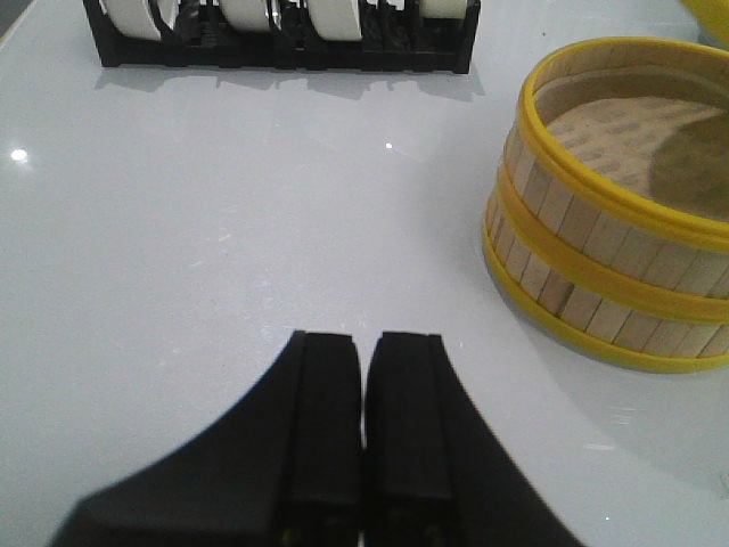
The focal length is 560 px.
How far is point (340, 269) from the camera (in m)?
0.42
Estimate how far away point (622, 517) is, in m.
0.31
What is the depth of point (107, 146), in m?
0.51
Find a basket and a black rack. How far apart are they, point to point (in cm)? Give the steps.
Basket: at (606, 221), depth ≈ 31.4 cm
Black rack: at (401, 40), depth ≈ 63.2 cm
Difference across the image ≈ 23.9 cm
Depth difference = 63.2 − 31.4 = 31.8 cm
Total distance = √(difference across the image² + depth difference²) = √(23.9² + 31.8²) = 39.8 cm
